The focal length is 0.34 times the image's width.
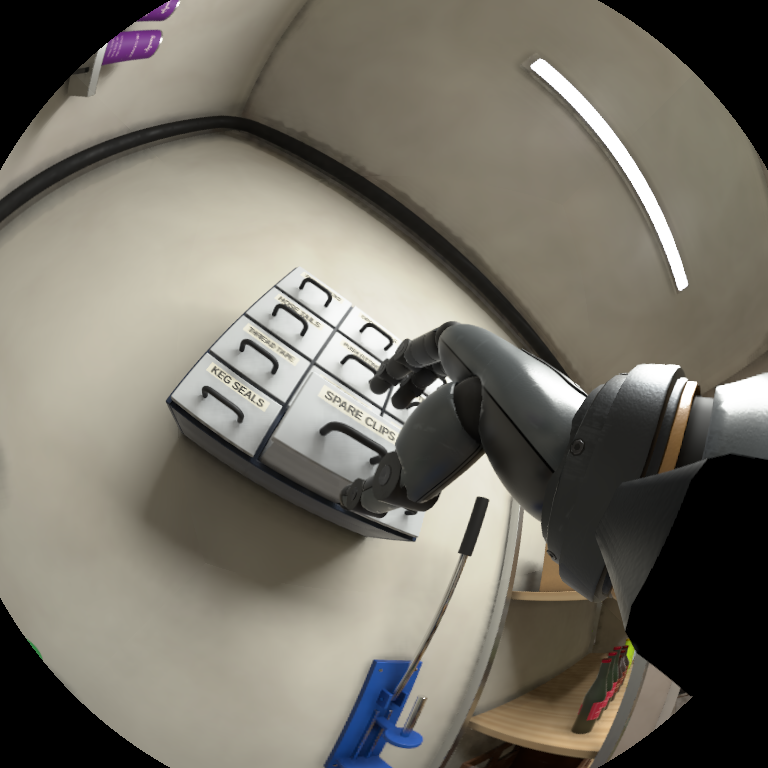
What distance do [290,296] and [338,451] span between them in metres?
0.270

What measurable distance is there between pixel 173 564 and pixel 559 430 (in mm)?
466

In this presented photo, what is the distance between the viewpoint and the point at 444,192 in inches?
34.93

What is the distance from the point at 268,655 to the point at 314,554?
0.698 feet

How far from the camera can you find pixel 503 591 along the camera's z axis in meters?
0.506

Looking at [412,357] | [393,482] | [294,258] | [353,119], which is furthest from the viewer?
[353,119]

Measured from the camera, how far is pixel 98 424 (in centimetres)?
23.7

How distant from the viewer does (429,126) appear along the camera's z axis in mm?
678

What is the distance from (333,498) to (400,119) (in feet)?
4.129

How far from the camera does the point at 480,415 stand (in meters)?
0.078

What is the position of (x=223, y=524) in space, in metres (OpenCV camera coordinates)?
(-0.242, 0.212, 0.309)

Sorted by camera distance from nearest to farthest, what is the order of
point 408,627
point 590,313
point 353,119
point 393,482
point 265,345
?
point 393,482 → point 265,345 → point 408,627 → point 353,119 → point 590,313

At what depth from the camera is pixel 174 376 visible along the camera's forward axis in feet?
1.148

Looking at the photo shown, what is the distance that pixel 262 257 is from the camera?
0.555 meters

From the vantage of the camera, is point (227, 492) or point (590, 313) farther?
point (590, 313)

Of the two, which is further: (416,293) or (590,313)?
(590,313)

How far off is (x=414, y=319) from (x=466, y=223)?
1.944 feet

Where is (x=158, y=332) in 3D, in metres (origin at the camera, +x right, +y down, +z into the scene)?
(-0.410, -0.094, 0.353)

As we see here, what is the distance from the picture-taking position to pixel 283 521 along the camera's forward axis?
36.4 centimetres

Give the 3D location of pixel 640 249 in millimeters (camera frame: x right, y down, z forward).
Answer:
(1163, -610, 680)

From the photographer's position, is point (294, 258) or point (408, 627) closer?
point (408, 627)

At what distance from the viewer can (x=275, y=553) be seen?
33.2cm

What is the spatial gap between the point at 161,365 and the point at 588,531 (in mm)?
523
